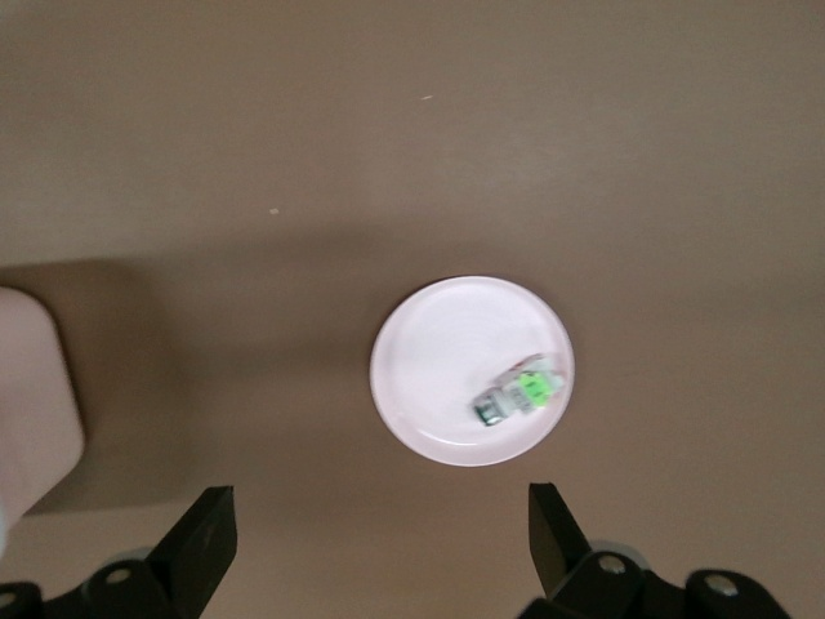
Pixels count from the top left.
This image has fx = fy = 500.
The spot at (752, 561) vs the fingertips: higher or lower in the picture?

lower

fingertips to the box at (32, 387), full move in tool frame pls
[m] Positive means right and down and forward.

[-0.313, 0.035, 0.258]

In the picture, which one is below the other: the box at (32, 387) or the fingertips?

the fingertips

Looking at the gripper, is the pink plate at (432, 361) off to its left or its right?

right

